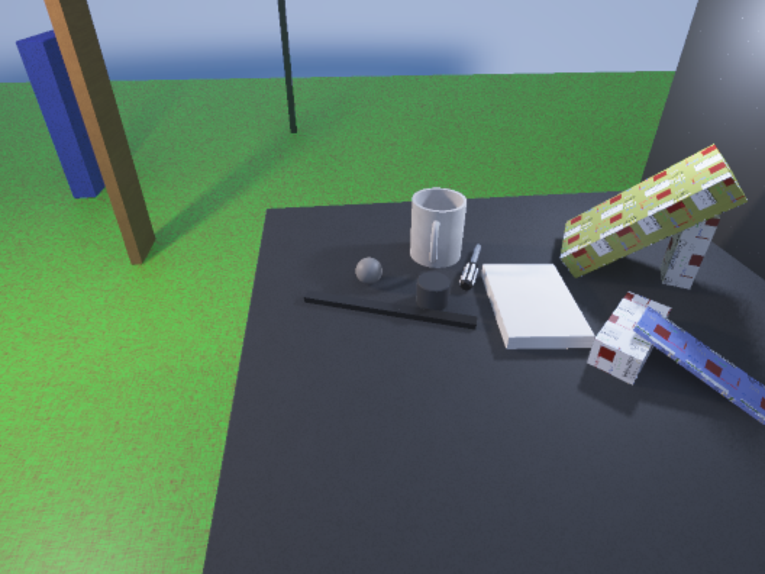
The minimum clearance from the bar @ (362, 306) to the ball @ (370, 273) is 3.5 centimetres.
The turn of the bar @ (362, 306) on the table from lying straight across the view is 14°.
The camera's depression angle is 37°.
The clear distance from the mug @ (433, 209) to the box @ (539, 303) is 4.9 centimetres.
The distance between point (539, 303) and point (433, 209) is 23.8 centimetres.
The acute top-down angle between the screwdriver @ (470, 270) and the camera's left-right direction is 71°.
